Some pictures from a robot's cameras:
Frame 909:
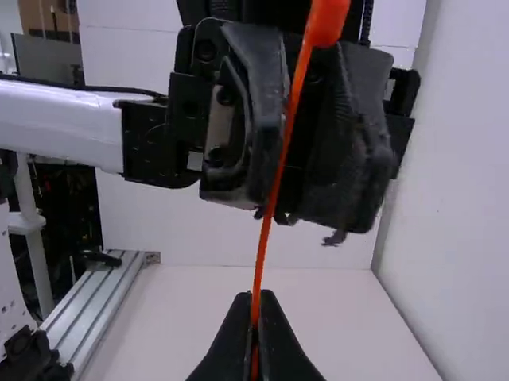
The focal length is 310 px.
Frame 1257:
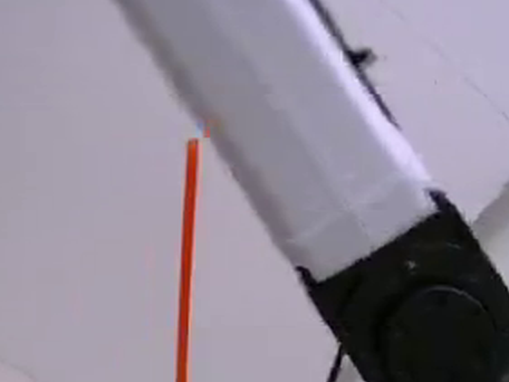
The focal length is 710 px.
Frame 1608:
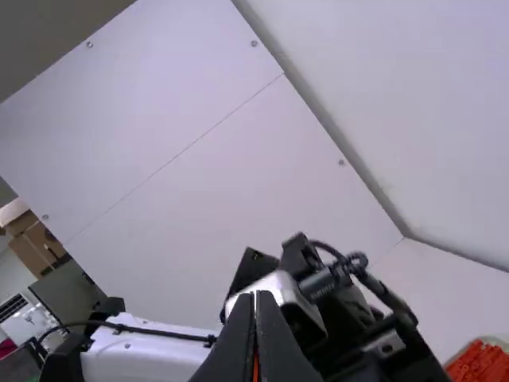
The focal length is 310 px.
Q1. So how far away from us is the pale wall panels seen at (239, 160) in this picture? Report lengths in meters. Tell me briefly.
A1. About 0.868 m.

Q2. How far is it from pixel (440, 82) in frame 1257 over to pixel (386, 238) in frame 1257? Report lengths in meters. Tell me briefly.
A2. About 0.651 m, straight-line.

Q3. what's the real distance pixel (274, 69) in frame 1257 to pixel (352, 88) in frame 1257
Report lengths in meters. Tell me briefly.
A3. roughly 0.028 m

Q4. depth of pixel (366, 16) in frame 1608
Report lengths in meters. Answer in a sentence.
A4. It's roughly 0.549 m from the lens.

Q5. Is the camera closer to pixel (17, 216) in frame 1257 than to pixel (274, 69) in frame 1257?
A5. nope

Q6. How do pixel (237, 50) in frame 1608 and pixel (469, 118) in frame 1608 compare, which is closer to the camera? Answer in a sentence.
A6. Pixel (469, 118) in frame 1608 is closer to the camera.

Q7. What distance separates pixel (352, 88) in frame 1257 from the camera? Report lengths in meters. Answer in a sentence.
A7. It's 0.252 m away.

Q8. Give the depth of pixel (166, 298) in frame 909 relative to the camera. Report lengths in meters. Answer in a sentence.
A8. It's about 0.753 m away.

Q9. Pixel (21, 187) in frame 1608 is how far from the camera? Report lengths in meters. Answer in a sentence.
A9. Its depth is about 0.813 m.

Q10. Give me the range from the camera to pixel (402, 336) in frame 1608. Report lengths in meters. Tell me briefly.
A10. 0.169 m from the camera.

